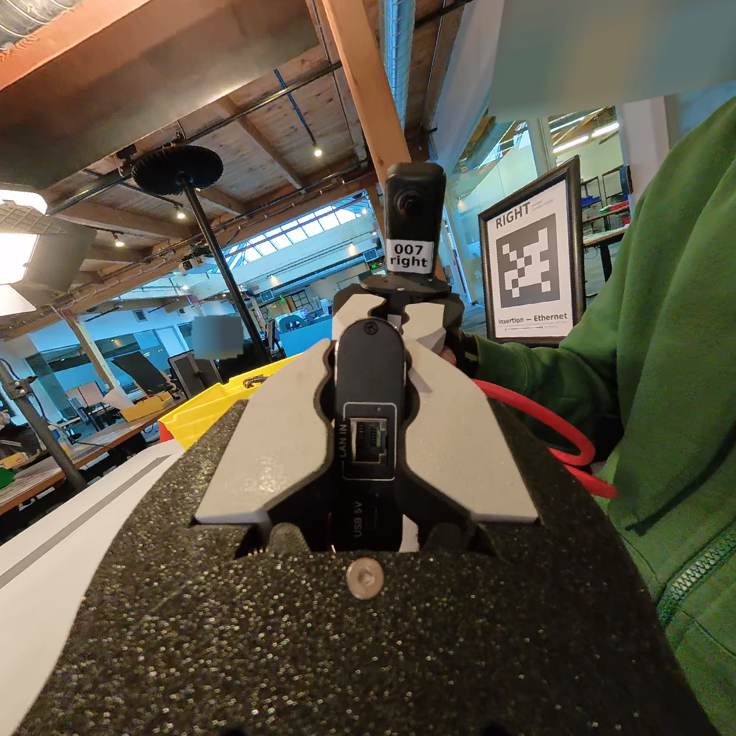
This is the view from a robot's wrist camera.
Out of pixel <398, 8> and pixel <224, 104>, which one is the farther away? pixel <224, 104>
Find the distance between pixel <241, 167> and the camera. (in m) No need to be exact. 4.7m
camera to pixel <11, 462> longer than camera to pixel <145, 378>? no
Depth to pixel <194, 9>, please. (in m) No need to be exact. 1.7m
Determine the distance from pixel <495, 587> to pixel <398, 8>. (in m) No need to be exact. 3.0m
Estimate the real-world distance between pixel <11, 462> and pixel <194, 9>. (in m) No need to be exact. 2.7m
